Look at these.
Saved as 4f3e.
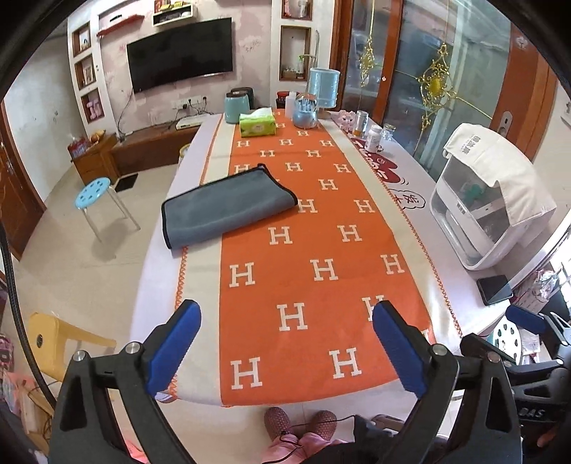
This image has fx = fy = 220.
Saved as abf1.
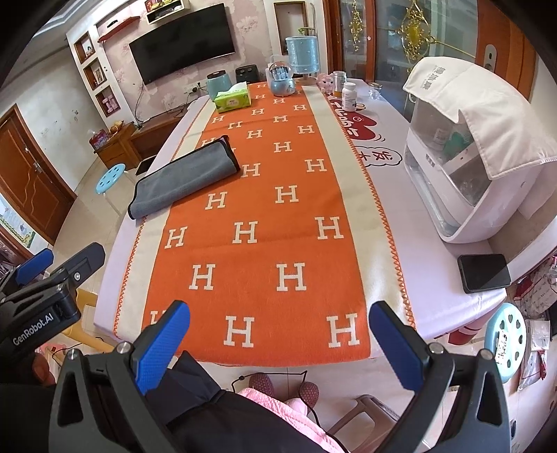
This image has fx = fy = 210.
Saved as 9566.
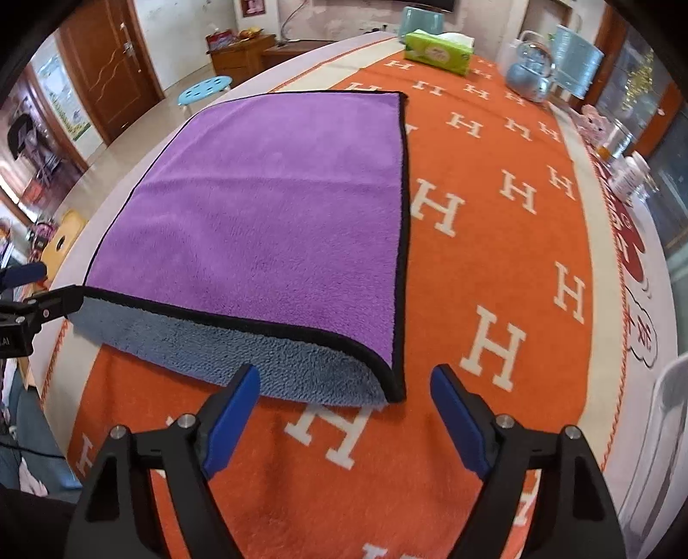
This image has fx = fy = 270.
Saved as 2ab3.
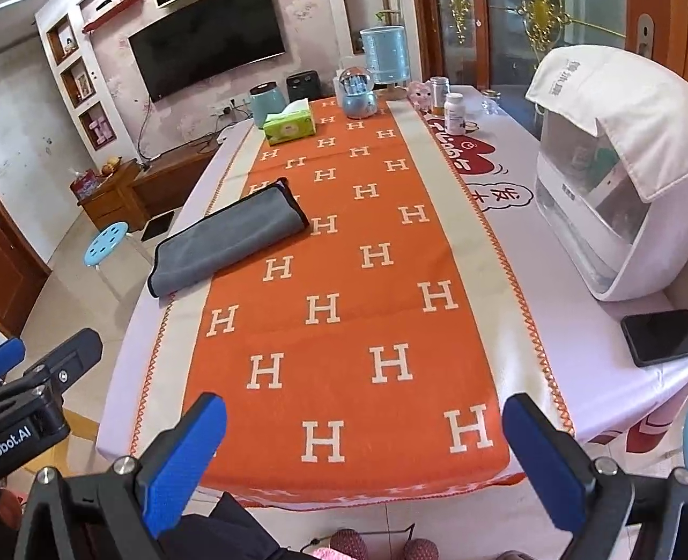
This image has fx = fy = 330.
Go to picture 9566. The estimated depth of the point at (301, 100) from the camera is 10.3 in.
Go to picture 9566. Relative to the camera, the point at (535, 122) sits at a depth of 11.8 in.
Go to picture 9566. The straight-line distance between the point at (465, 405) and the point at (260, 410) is 4.5 in.
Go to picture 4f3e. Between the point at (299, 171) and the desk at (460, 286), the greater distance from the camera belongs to the point at (299, 171).
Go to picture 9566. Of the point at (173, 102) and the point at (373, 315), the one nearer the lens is the point at (373, 315).
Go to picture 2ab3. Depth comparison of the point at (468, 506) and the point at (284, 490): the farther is the point at (468, 506).
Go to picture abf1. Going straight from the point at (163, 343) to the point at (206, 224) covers 14.0 in.
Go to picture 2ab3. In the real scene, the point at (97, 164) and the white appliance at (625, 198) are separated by 133.0 in, point to point.
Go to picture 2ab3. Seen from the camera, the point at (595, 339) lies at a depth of 12.5 in.
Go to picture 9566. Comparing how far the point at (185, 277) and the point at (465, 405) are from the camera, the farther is the point at (185, 277).
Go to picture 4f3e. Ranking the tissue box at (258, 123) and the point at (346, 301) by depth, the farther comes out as the tissue box at (258, 123).
